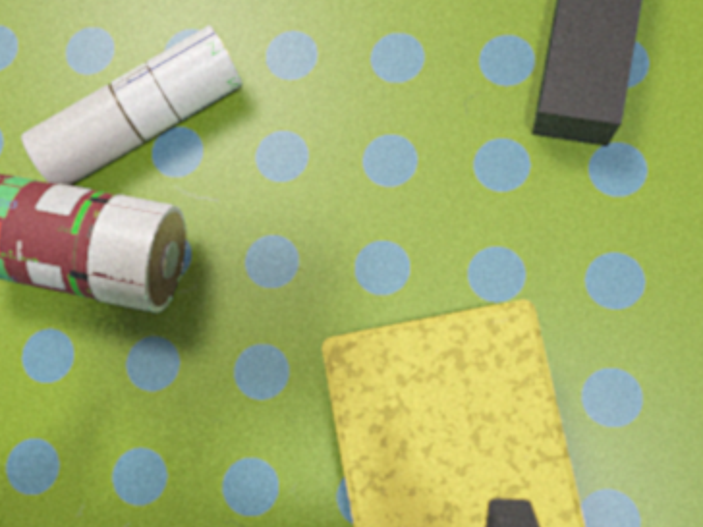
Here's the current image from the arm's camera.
Straight-line distance, the block at 591,37 to pixel 103,240: 15.6cm.
Going straight from pixel 93,261 to the battery at 72,240 covers 0.9cm.
The distance between the lens and the block at 591,37 is 25.3cm.
The photo places the sponge at 439,468 at a depth of 21.2cm.
The distance from the camera to the battery at 72,240 is 23.9cm.
A string stretched from the sponge at 439,468 to pixel 10,49 would measure 20.7cm.
Pixel 10,49 sits 29.1cm from the camera.
